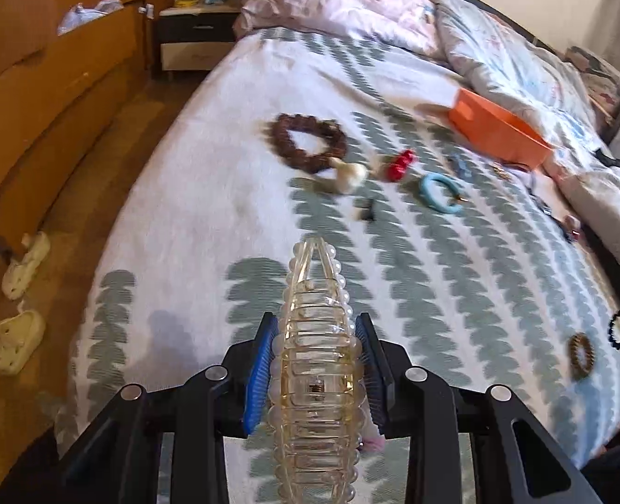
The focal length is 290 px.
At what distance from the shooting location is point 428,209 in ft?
0.969

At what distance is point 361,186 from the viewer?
0.296 metres

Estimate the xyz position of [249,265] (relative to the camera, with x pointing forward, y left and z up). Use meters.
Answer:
(0.207, 0.044, -0.010)

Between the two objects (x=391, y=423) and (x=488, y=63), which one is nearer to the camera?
(x=391, y=423)

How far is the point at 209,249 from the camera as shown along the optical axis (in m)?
0.212

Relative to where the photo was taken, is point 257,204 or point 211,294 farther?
point 257,204

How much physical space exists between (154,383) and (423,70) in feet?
3.004

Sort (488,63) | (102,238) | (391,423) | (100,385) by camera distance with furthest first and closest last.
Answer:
(488,63), (102,238), (100,385), (391,423)

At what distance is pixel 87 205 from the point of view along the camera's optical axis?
0.719 meters

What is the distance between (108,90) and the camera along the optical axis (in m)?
0.727

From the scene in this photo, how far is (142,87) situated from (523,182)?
1.674m

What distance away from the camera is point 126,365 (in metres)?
0.152

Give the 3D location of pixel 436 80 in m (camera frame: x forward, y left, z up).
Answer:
(0.643, -0.352, 0.478)

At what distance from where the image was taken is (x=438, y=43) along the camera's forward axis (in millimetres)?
786

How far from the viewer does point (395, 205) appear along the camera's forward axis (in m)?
0.289

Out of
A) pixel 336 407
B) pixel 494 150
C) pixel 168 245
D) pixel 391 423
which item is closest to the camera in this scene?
pixel 391 423

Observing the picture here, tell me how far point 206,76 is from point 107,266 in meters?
1.520

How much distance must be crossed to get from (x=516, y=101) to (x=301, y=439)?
809mm

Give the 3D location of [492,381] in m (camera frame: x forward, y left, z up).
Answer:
(0.185, -0.150, -0.107)

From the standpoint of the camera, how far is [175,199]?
0.797ft

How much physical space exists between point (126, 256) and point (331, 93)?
38.6 centimetres

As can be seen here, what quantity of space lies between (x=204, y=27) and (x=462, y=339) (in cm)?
157.6

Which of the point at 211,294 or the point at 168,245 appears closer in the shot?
the point at 211,294
